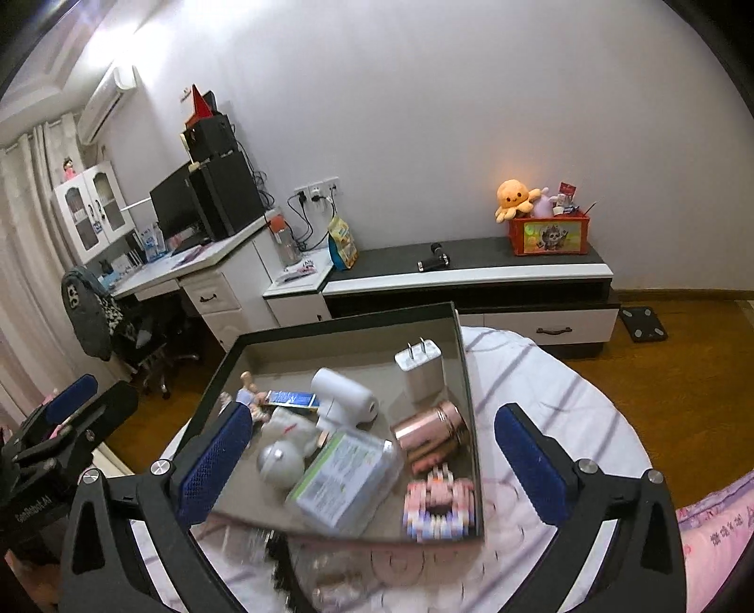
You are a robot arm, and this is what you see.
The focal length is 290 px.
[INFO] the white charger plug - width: 3.7 cm.
